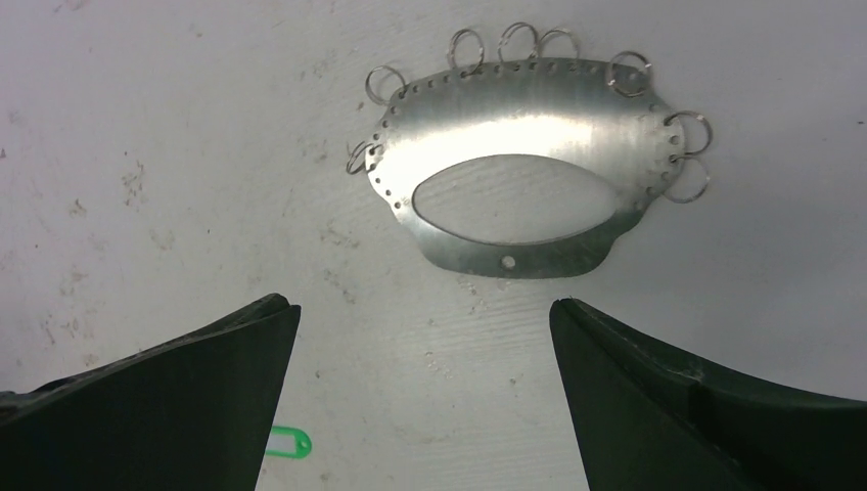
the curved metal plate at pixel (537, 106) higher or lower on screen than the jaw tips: higher
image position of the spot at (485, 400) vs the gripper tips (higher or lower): lower
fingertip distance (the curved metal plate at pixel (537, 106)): 14.3 cm
